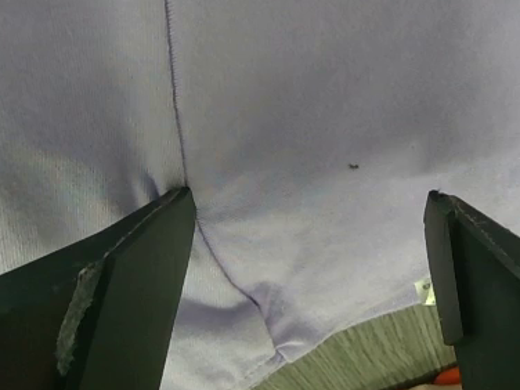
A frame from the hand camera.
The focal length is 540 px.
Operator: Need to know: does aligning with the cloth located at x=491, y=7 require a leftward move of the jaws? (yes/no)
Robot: no
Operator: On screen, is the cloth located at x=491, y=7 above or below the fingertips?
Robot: above
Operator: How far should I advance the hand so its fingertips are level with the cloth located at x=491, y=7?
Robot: 3.0 centimeters
